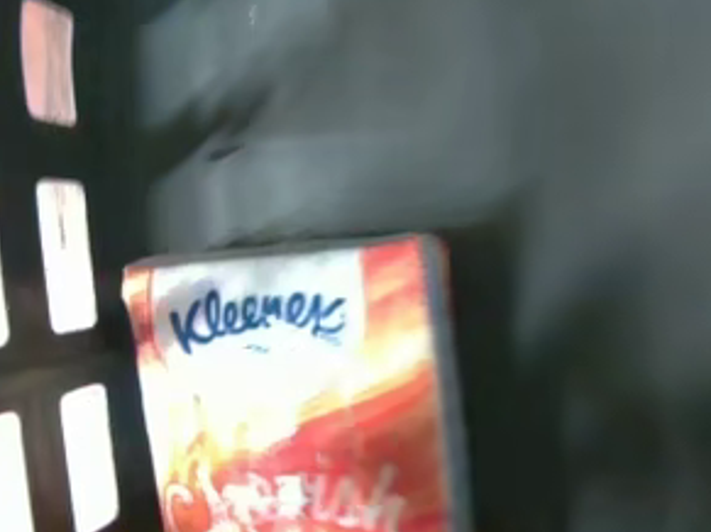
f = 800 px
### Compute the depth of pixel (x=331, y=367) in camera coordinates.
The depth is 12.4 centimeters.

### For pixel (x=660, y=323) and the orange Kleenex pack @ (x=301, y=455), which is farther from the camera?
Farther: pixel (x=660, y=323)

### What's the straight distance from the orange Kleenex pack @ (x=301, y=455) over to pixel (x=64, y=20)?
Close to 8.4 centimeters.

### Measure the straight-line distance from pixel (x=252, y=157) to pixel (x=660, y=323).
Approximately 8.5 centimeters.

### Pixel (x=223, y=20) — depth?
Around 15.8 centimeters.

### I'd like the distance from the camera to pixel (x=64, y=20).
Looks like 14.0 centimeters.

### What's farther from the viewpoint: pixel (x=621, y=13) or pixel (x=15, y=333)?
Pixel (x=621, y=13), it's more distant.

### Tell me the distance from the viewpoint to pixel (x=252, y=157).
The camera is 15.8 centimeters from pixel (x=252, y=157).

